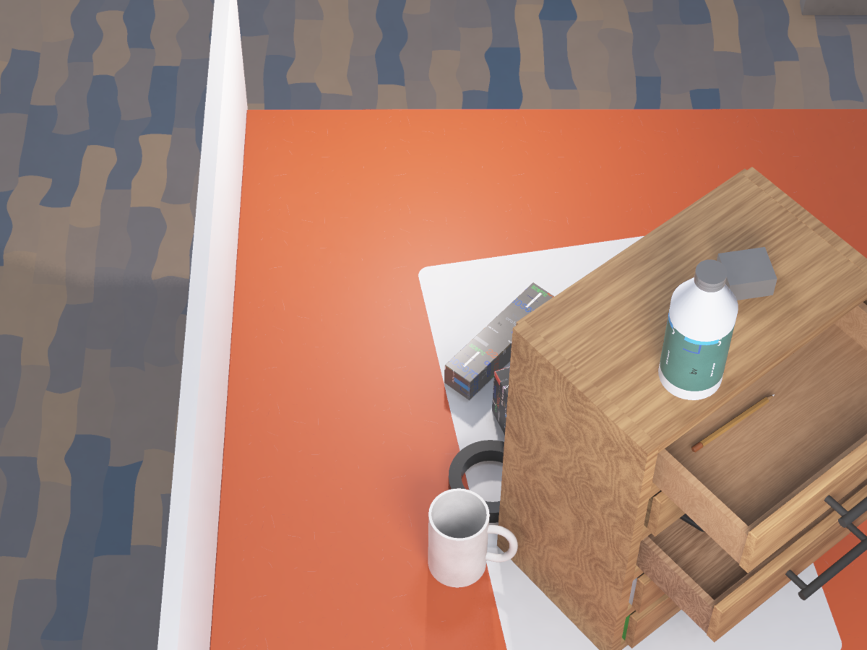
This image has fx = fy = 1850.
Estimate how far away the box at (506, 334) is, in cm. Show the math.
True size ~ 18.9 cm
Opposite edges: (451, 387), (550, 293)
Size in the image = sqrt((550 - 451)**2 + (387 - 293)**2) = 137 px
Depth = focal length * true size / size in the image = 1850 * 18.9 / 137 = 255.2 cm
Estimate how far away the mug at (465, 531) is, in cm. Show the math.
True size ~ 8.7 cm
Opposite edges: (428, 557), (488, 517)
Size in the image = sqrt((488 - 428)**2 + (557 - 517)**2) = 72 px
Depth = focal length * true size / size in the image = 1850 * 8.7 / 72 = 223.5 cm
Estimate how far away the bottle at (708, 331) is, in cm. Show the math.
True size ~ 6.3 cm
Opposite edges: (667, 323), (731, 336)
Size in the image = sqrt((731 - 667)**2 + (336 - 323)**2) = 65 px
Depth = focal length * true size / size in the image = 1850 * 6.3 / 65 = 179.3 cm
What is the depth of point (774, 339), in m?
1.91
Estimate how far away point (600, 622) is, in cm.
213.6
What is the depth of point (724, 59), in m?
3.64
